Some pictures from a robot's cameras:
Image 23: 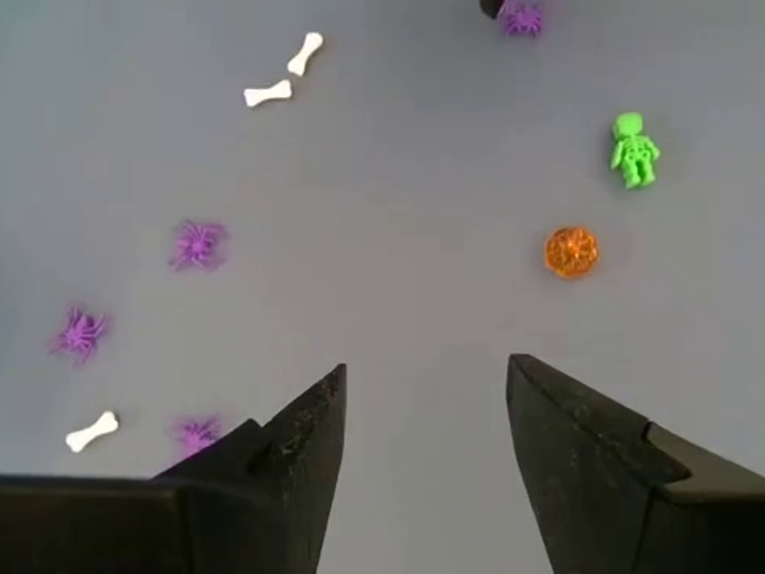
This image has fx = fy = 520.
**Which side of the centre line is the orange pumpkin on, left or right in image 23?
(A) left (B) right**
(B)

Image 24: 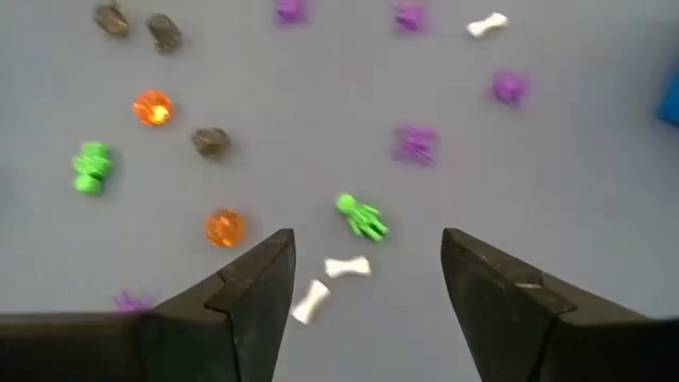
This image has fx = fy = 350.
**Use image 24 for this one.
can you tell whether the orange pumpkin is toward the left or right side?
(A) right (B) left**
(B)

